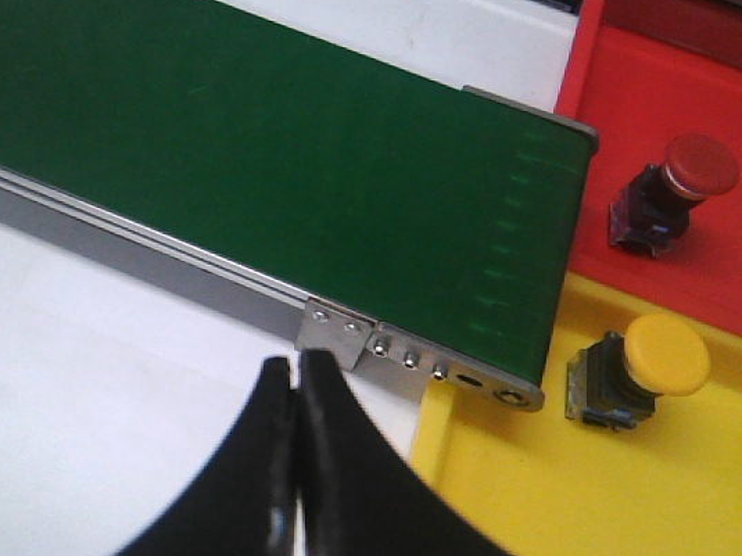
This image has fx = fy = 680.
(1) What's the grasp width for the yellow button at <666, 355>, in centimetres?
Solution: 3.7 centimetres
